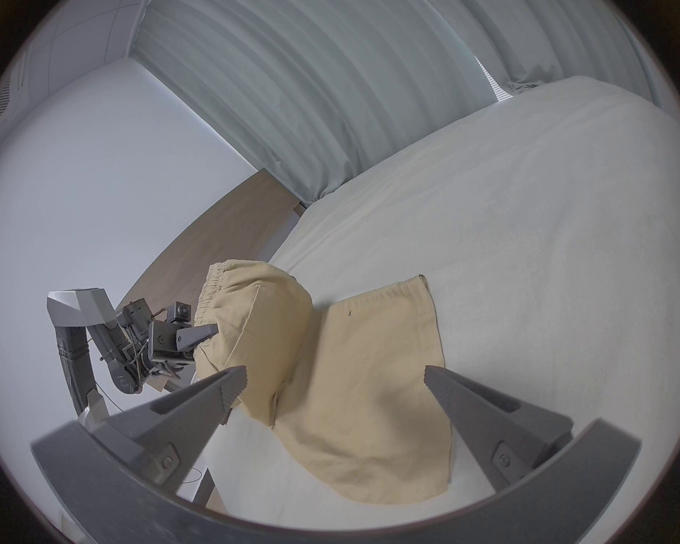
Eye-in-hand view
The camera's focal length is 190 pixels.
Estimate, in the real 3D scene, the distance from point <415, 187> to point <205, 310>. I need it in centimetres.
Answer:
around 55.1 centimetres
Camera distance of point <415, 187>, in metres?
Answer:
around 0.487 metres
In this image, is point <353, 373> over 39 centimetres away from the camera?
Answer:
no
